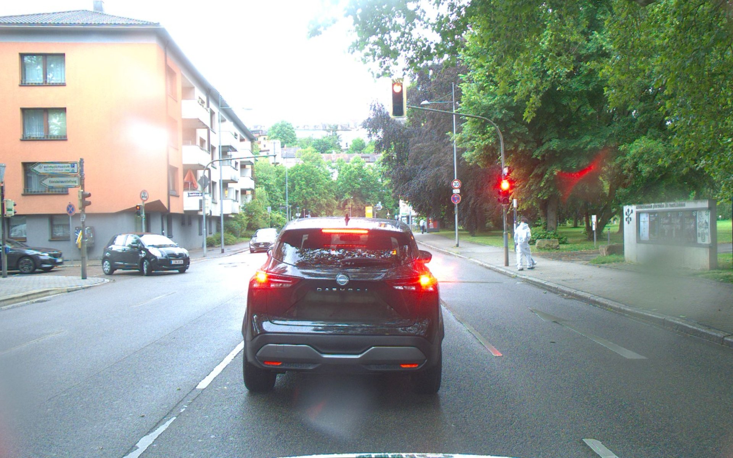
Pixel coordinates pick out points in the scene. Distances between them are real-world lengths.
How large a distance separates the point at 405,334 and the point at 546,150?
2909cm

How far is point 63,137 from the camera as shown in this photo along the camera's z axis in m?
33.5

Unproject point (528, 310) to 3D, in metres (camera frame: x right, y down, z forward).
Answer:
(2.98, 1.54, 11.73)

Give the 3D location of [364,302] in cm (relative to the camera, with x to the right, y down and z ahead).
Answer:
(-7, 61, 510)

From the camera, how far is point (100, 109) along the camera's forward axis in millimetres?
33110

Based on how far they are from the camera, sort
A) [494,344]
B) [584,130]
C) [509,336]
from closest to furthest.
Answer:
[494,344]
[509,336]
[584,130]

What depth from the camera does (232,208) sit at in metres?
52.6

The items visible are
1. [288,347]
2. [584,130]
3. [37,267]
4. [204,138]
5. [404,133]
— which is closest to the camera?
[288,347]

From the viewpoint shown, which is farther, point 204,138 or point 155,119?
point 204,138

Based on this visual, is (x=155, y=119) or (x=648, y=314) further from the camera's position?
(x=155, y=119)

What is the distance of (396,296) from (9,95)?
34.6 meters

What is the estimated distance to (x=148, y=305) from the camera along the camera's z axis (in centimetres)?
1283

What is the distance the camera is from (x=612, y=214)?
36.6 m

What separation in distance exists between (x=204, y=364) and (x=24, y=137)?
31.6 metres

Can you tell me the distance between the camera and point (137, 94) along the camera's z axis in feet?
109

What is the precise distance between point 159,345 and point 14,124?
99.5 feet

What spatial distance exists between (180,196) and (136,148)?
5.21 m

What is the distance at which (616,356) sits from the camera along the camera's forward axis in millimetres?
7556

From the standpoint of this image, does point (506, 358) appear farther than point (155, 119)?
No

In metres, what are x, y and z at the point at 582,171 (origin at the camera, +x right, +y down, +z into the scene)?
(11.34, -2.77, 33.29)

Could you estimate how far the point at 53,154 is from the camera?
32.9 metres

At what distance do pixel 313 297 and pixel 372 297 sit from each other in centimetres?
50

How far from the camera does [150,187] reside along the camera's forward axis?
33.3 m
